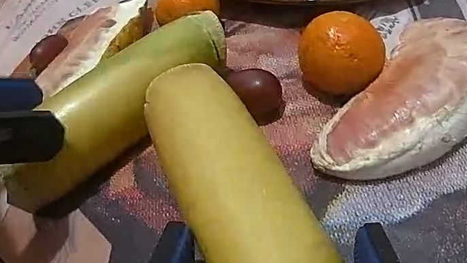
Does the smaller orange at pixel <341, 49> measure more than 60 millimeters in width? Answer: no
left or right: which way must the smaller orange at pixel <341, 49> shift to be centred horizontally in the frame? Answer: left
